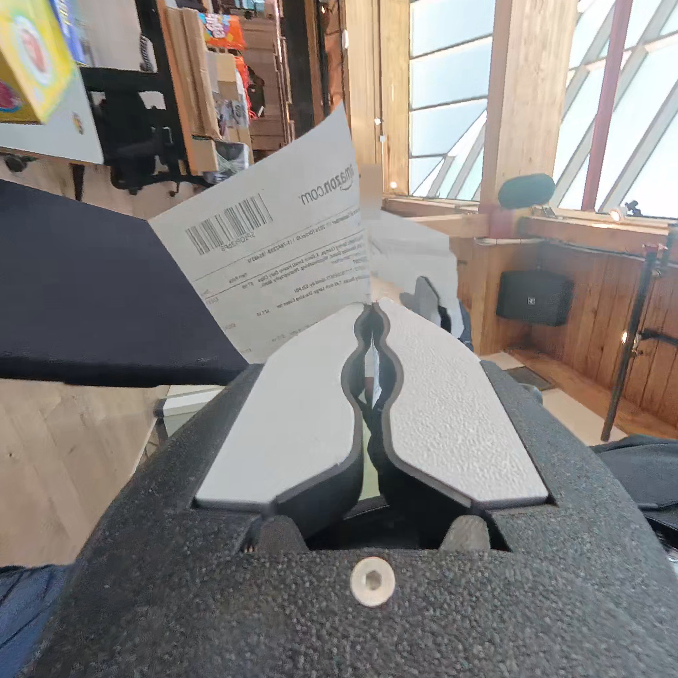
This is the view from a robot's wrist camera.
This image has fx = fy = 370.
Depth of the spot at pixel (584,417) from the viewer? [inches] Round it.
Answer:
about 99 inches
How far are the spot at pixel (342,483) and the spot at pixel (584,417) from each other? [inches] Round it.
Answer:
about 121 inches
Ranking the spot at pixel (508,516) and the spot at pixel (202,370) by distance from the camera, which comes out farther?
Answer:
the spot at pixel (202,370)
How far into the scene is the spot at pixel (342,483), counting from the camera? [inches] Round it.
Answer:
about 3 inches
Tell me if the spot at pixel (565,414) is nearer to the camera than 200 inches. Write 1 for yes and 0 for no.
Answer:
1
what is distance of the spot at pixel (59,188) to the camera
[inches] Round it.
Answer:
about 84 inches
